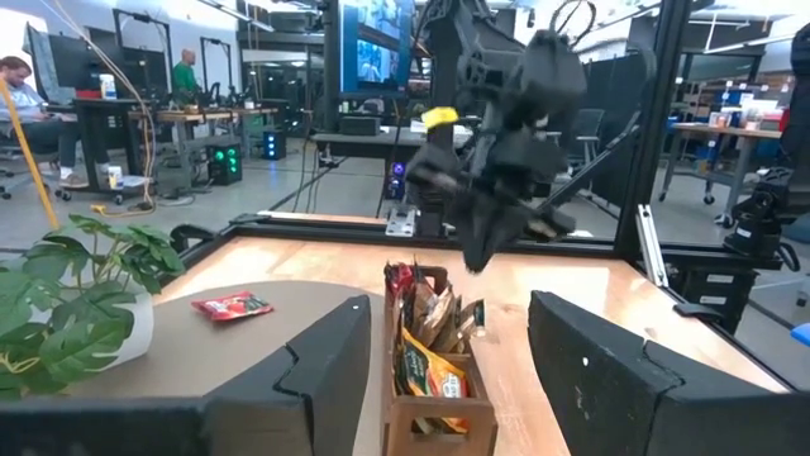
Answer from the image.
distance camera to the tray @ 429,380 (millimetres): 304
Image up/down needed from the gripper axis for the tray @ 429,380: down
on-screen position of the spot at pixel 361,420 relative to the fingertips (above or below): below
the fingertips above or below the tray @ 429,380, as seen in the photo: above
